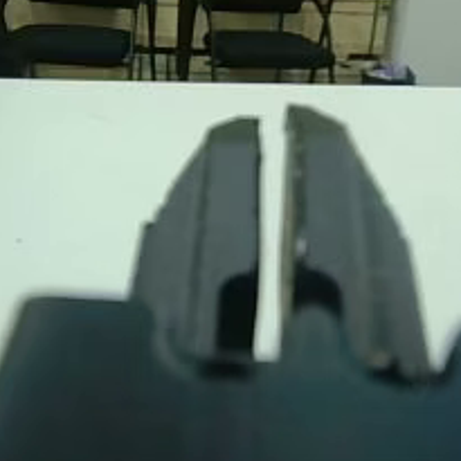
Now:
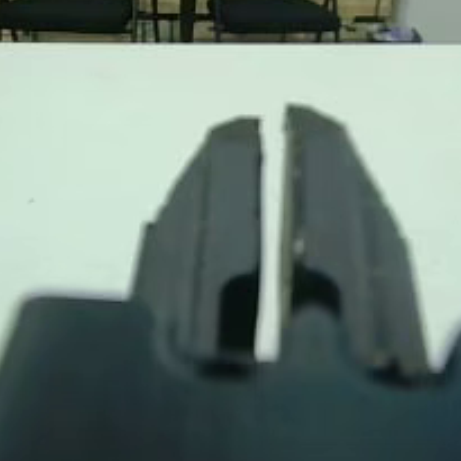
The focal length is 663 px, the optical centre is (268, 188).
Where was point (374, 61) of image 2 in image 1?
[367, 98]
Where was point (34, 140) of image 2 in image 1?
[25, 178]
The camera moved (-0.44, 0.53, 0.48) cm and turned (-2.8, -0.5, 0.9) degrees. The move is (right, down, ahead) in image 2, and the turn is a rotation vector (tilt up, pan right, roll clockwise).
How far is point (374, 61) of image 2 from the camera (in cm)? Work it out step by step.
Match in image 1: (367, 98)
Lens distortion: small
Without the rotation = (367, 98) rotated by (2.8, 0.5, -0.9) degrees = (372, 63)
Parallax in x = 372 - 374 = -2 px, too small to triangulate
Depth by eye: about 58.4 cm
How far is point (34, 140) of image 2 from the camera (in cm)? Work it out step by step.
Match in image 1: (25, 178)
Lens distortion: small
Without the rotation = (25, 178) rotated by (2.8, 0.5, -0.9) degrees = (31, 149)
Parallax in y = 149 - 140 = 9 px, too small to triangulate
Depth by eye: about 40.9 cm
